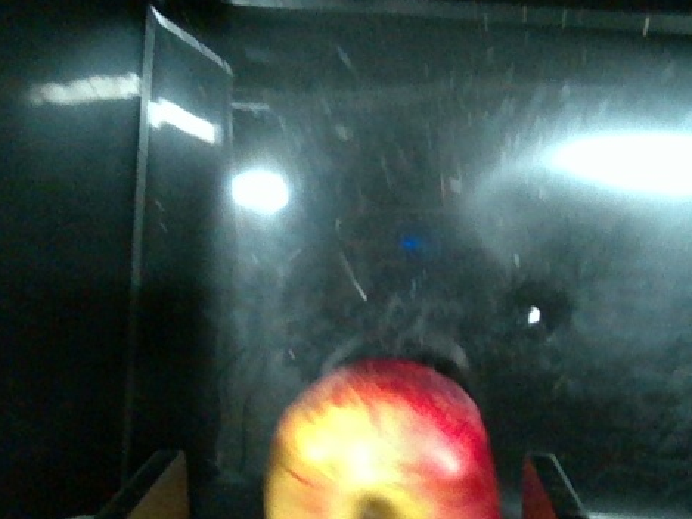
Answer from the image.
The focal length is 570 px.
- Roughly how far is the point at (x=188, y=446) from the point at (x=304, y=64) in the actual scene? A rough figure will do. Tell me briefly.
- About 15 centimeters.
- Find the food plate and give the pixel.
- No food plate in view, so I can't say.
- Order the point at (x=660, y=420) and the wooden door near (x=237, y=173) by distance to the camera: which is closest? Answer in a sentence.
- I can't answer that: there isn't a wooden door in the photo.
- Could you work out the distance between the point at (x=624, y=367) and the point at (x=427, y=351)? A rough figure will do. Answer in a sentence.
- The distance is about 7 centimeters.
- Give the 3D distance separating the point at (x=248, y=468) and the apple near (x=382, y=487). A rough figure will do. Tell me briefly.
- ~9 centimeters
